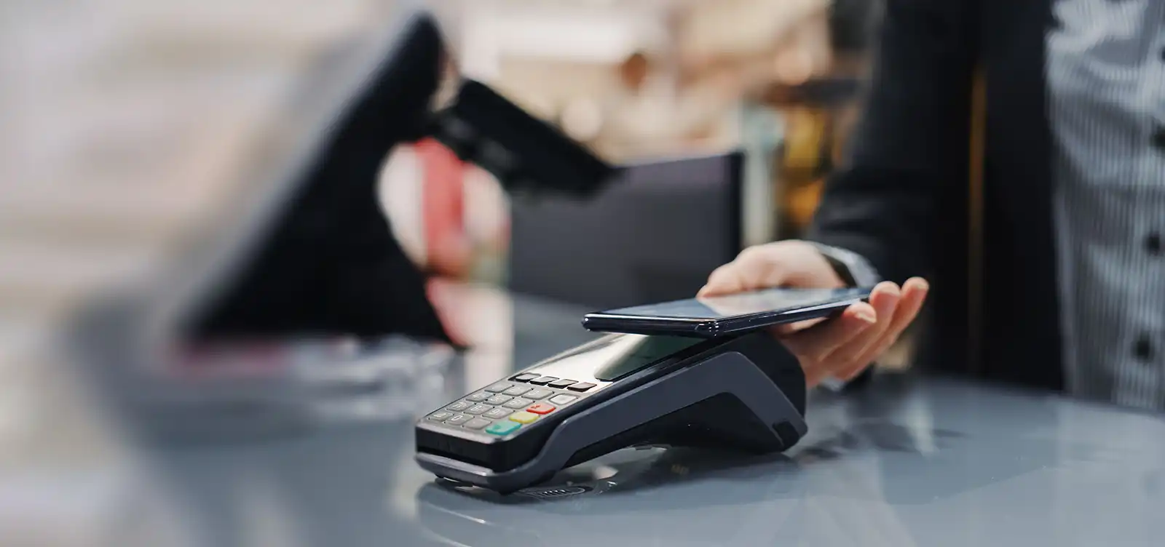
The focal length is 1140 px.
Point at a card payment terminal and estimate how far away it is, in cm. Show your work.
Position in the image: (619, 409)
Edge pixels: (416, 440), (804, 377)
Apparent size = √((804 − 416)² + (440 − 377)²) = 393 px
Physical size ≈ 17.2 cm
Depth = focal length × physical size / apparent size = 1140 × 17.2 / 393 = 49.9 cm
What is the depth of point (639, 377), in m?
0.49
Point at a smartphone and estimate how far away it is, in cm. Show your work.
Position in the image: (725, 313)
Edge pixels: (582, 325), (867, 300)
Apparent size = √((867 − 582)² + (325 − 300)²) = 286 px
Physical size ≈ 13.0 cm
Depth = focal length × physical size / apparent size = 1140 × 13.0 / 286 = 51.8 cm
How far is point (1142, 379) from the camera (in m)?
0.77
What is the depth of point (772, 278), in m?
0.65
